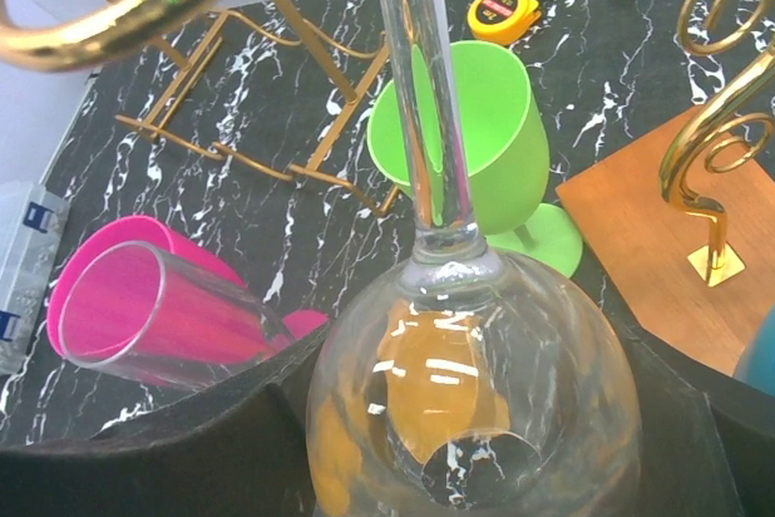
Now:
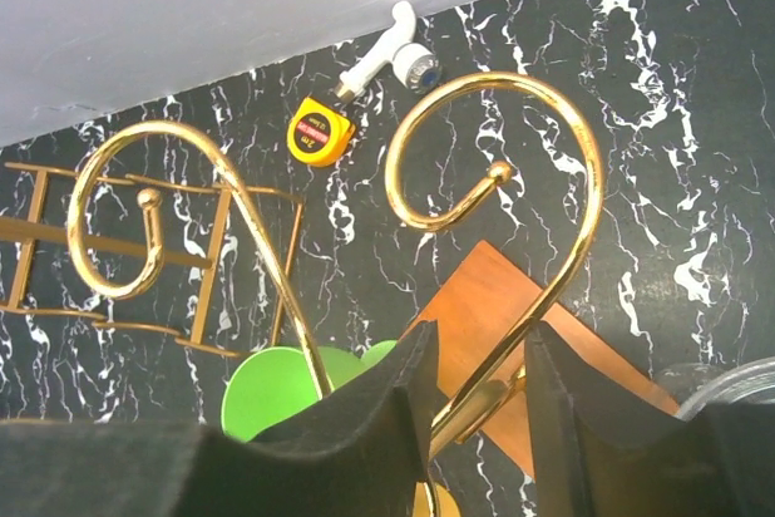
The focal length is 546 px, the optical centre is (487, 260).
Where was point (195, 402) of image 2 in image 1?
[279, 256]
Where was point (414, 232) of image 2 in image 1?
[580, 116]
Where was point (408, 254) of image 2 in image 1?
[567, 136]
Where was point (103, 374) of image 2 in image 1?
[198, 215]
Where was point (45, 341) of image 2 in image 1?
[157, 178]
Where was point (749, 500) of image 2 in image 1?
on the gripper
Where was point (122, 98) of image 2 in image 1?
out of view
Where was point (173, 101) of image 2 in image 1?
out of view
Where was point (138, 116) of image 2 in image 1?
out of view
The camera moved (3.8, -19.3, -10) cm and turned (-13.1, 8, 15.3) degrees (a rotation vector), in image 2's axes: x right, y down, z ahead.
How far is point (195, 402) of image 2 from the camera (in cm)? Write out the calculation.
Same point in image 1: (279, 256)
Lens distortion: small
Corrected for the turn = (279, 256) rotated by (13.1, -8, -15.3) degrees = (172, 197)
Disparity in y = 197 - 402 = -205 px
Pixels from centre = 197 - 260 = -63 px
Depth = (focal length · move down - pixels from centre · move ahead) / disparity = (546 · (-19.3) - (-63) · (-10)) / (-205) = (-10537.8 - 630) / (-205) = -11167.8 / (-205) = 54.5 cm
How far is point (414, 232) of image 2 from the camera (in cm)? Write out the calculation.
Same point in image 1: (580, 116)
Lens distortion: small
Corrected for the turn = (580, 116) rotated by (13.1, -8, -15.3) degrees = (446, -37)
Disparity in y = -37 - 232 = -269 px
Pixels from centre = -37 - 260 = -297 px
Depth = (focal length · move down - pixels from centre · move ahead) / disparity = (546 · (-19.3) - (-297) · (-10)) / (-269) = (-10537.8 - 2970) / (-269) = -13507.8 / (-269) = 50.2 cm
